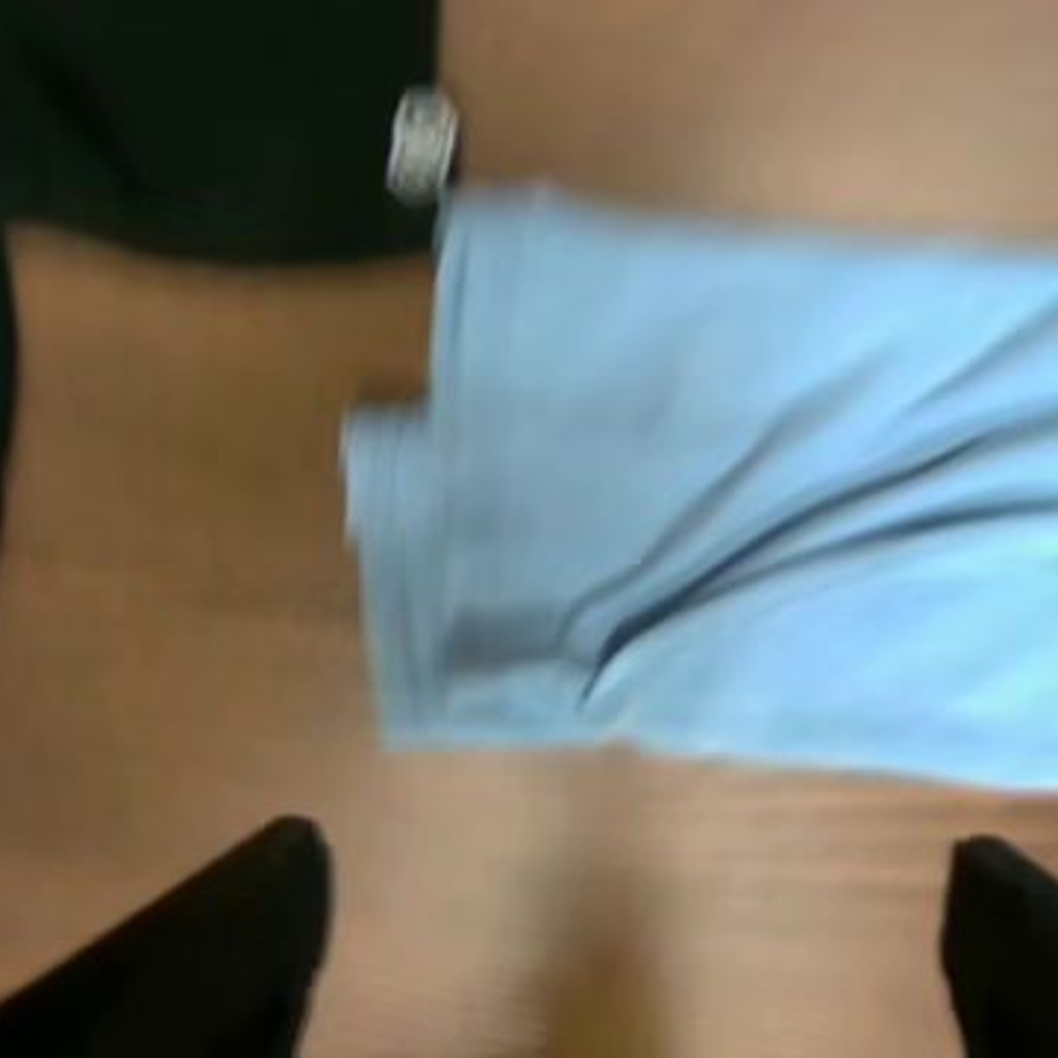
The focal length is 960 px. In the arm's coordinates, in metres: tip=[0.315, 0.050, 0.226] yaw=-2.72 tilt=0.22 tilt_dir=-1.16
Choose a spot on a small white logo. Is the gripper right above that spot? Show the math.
Small white logo: pixel (427, 116)
Spot straight below the gripper: (640, 466)
Error right in the picture ≈ -0.068 m
Error up in the picture ≈ 0.110 m
Picture right, in the arm's axes = (cos(yaw), sin(yaw)) = (cos(-2.72), sin(-2.72)) = (-0.912, -0.409)
Picture up, in the arm's axes = (-sin(yaw), cos(yaw)) = (0.409, -0.912)
Move = error right * picture right + error up * picture up = -0.068 * (-0.912, -0.409) + 0.110 * (0.409, -0.912) = (0.107, -0.073) m
Goal = tip + move = (0.315, 0.050) + (0.107, -0.073) = (0.422, -0.023) m
Distance to move = sqrt(0.107^2 + (-0.073)^2) = 0.130 m
Lined up (within 0.02 m)? 0.130 >= 0.02, so no
